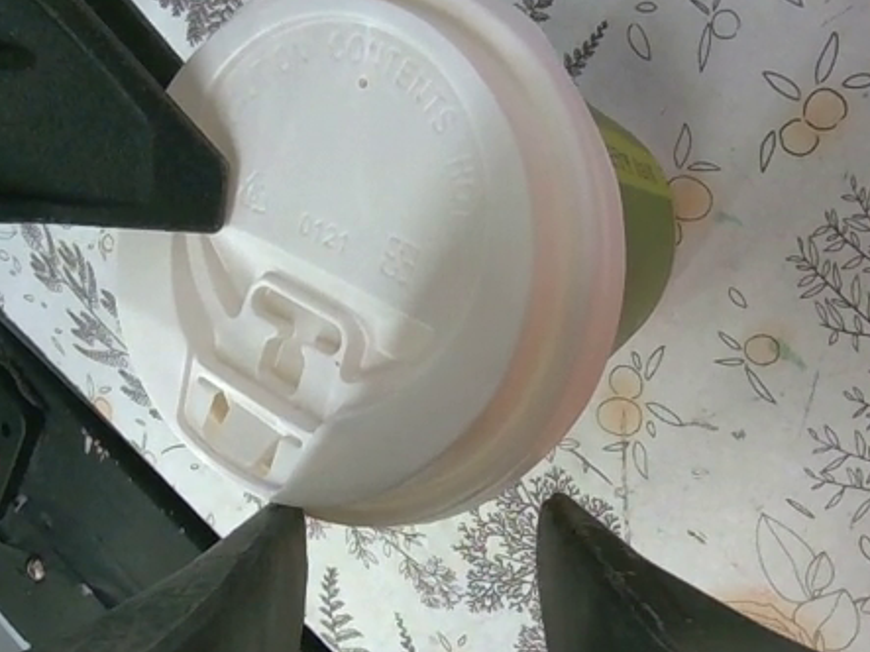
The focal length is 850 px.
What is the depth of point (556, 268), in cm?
11.5
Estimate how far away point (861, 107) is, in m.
0.195
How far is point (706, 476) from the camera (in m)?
0.231
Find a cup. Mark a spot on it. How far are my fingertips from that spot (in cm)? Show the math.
Where the fingertips would meet: at (419, 513), depth: about 14.9 cm
Cup: at (378, 334), depth: about 12.7 cm
Ahead = object depth - fingertip depth = 12.7 - 14.9 = -2.2 cm
Right of the fingertips: about -0.6 cm
Down from the fingertips: about -2.9 cm
Distance = sqrt(ahead^2 + right^2 + down^2) = sqrt((-2.2)^2 + (-0.6)^2 + (-2.9)^2) = 3.7 cm
